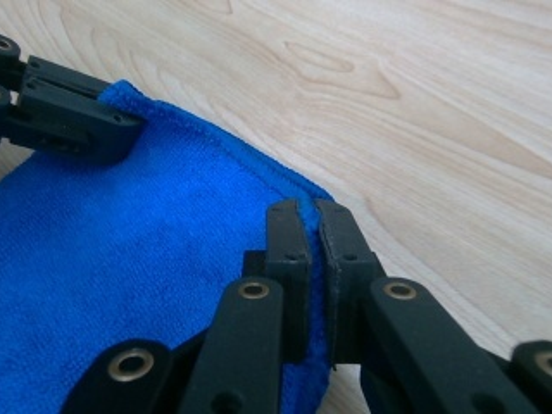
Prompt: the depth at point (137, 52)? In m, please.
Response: From the viewpoint of this photo, point (137, 52) is 0.187 m away.

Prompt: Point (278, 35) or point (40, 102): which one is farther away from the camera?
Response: Comparing point (40, 102) and point (278, 35), the more distant object is point (278, 35).

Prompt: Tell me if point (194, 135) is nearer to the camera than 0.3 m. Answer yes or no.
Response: yes

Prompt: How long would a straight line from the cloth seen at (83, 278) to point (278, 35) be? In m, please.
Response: The segment joining the cloth seen at (83, 278) and point (278, 35) has a length of 0.140 m.

